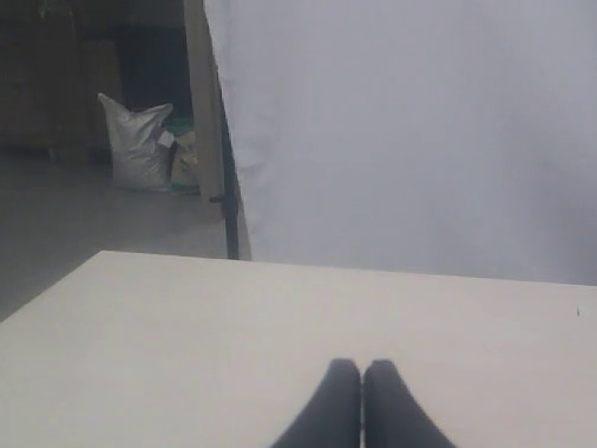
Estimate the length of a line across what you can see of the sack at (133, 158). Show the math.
True span ≈ 38.8 cm
Edges: (132, 188), (135, 112)
Span in the image = √((135 - 132)² + (188 - 112)²) = 76 px
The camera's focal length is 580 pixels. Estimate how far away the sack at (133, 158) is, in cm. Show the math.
Distance = focal length · true span / span in the image = 580 · 38.8 / 76 = 296.1 cm
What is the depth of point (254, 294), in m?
0.624
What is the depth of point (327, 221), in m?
0.885
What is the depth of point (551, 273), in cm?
88.9
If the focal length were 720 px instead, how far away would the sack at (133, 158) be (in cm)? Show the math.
Distance = focal length · true span / span in the image = 720 · 38.8 / 76 = 367.6 cm
